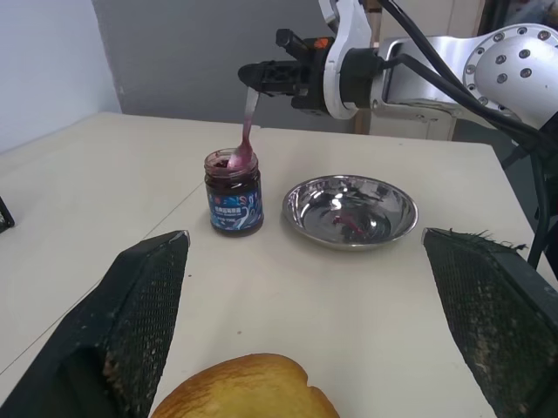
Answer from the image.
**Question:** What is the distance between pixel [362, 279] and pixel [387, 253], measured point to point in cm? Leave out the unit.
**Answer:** 4.7

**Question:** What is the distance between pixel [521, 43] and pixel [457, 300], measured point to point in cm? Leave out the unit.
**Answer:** 20.8

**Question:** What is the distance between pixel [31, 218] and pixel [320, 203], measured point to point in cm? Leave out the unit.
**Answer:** 34.6

